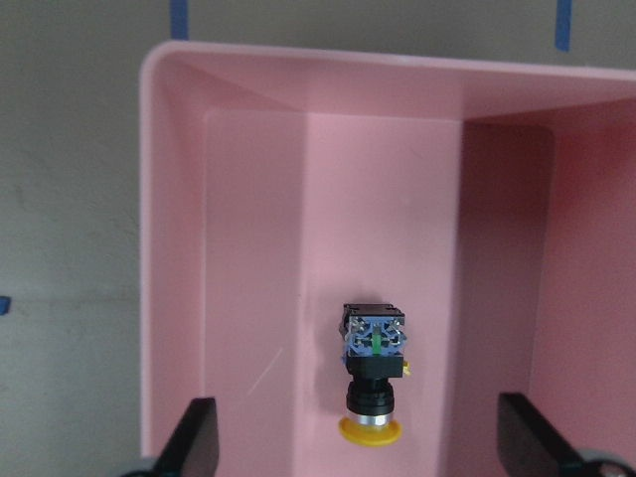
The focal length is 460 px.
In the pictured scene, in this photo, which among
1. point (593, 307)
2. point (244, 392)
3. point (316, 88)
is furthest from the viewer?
point (244, 392)

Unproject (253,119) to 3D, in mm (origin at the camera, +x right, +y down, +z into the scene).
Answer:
(-39, -72, 276)

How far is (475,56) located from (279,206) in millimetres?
153

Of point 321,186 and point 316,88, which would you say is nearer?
point 316,88

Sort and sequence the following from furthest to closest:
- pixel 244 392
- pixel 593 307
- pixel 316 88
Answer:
pixel 244 392
pixel 593 307
pixel 316 88

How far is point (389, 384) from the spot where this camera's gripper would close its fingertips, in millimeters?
128

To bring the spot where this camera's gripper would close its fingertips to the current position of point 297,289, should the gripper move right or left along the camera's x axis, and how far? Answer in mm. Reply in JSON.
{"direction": "left", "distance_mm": 26}

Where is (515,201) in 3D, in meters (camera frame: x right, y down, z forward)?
(0.127, -0.025, 0.300)

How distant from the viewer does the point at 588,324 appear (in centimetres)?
26.7

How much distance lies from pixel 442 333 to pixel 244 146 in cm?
17.5

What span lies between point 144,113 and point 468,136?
20.0cm

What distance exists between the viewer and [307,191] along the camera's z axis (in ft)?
0.932

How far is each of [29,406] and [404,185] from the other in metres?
0.270

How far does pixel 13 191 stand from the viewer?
26.7 cm

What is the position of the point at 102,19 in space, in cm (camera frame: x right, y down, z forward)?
(-12.3, -12.6, 26.2)

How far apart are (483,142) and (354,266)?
0.114 meters

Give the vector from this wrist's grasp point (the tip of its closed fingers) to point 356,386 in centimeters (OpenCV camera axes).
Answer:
(1.0, 2.9, 11.4)

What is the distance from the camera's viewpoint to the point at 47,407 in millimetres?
283

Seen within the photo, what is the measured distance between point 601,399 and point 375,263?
0.484ft

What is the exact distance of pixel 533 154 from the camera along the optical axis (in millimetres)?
298

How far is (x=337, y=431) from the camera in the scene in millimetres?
304

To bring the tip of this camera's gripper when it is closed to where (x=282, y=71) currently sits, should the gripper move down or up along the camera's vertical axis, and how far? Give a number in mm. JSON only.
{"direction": "up", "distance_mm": 129}

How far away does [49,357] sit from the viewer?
0.280 m

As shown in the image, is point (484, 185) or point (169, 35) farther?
point (484, 185)

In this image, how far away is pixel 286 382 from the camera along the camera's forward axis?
29.5 centimetres

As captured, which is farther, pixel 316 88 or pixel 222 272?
pixel 222 272

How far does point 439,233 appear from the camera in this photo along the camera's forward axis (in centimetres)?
29.7
